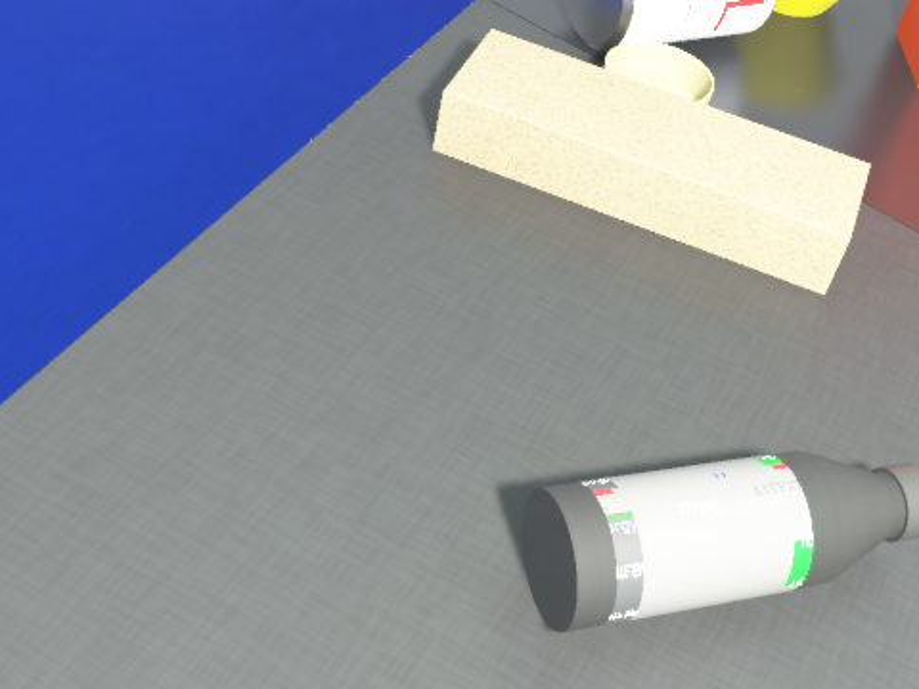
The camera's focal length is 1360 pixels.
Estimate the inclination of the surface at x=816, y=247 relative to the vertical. 0 degrees.
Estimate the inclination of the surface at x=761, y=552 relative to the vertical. 35 degrees.
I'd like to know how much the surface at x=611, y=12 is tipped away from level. 89 degrees.
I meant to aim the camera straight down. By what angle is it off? 46 degrees.
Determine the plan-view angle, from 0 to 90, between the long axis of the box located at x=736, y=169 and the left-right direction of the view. 21 degrees.
